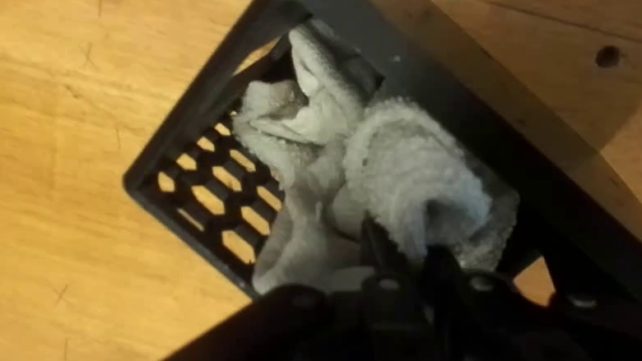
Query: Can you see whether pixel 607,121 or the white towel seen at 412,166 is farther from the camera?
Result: I think pixel 607,121.
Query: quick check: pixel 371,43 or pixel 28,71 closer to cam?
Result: Should be pixel 371,43.
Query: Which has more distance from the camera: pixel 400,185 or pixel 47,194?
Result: pixel 47,194
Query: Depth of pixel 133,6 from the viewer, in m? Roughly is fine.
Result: Looks like 0.28 m.
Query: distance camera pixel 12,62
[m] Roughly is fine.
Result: It's 0.30 m away.
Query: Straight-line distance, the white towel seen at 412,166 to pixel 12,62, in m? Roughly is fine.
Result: It's about 0.24 m.
